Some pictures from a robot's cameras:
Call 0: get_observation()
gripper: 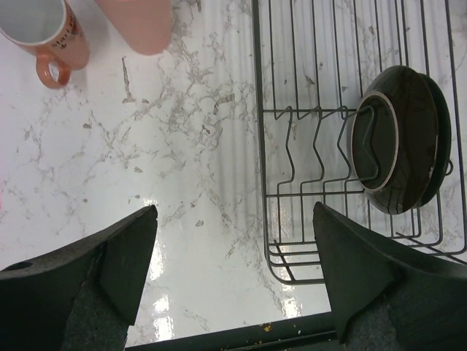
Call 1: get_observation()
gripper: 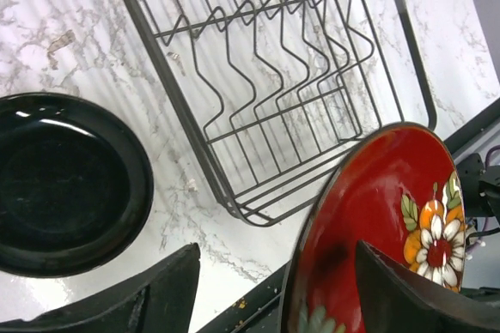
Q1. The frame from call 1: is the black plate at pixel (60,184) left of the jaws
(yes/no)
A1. Yes

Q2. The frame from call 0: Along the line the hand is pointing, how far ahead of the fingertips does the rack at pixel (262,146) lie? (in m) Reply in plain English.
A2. Around 0.185m to go.

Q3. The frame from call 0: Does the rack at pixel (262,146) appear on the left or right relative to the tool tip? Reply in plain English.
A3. Right, I think.

